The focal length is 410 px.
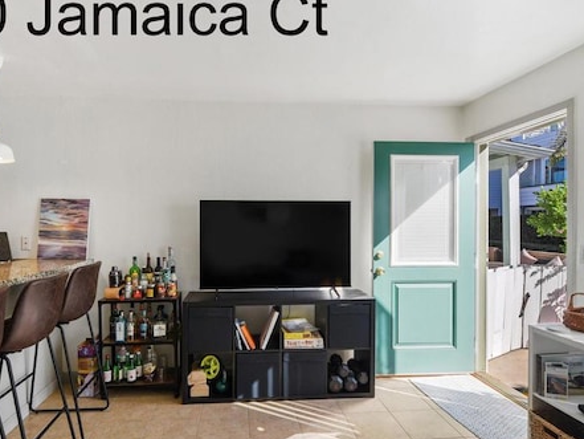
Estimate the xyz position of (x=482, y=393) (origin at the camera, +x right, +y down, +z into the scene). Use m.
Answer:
(1.42, 1.31, 3.07)

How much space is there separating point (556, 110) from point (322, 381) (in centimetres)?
237

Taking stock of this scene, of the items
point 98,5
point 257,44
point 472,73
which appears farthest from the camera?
point 472,73

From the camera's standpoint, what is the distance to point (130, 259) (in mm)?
3220

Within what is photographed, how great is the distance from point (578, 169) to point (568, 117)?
33cm

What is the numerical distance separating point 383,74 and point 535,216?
107 inches

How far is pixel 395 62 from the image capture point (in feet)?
8.93

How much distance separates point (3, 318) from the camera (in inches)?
57.1

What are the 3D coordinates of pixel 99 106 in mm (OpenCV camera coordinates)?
(-1561, -908, 3252)

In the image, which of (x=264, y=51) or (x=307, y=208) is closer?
(x=264, y=51)

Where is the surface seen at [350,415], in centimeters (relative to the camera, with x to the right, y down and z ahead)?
(39, 132, 269)

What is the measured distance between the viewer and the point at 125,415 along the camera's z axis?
260 cm

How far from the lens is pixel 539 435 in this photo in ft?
6.98

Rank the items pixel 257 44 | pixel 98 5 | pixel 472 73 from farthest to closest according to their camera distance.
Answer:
pixel 472 73, pixel 257 44, pixel 98 5

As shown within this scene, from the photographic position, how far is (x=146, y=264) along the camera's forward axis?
321 centimetres

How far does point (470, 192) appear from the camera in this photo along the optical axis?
3.49m

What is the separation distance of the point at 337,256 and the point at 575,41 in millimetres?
1945

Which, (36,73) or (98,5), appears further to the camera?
(36,73)

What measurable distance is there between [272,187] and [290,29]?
140cm

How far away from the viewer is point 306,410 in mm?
2755

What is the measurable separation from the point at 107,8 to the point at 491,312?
3.87 metres

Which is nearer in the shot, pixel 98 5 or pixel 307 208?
pixel 98 5

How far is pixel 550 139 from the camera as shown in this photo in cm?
565
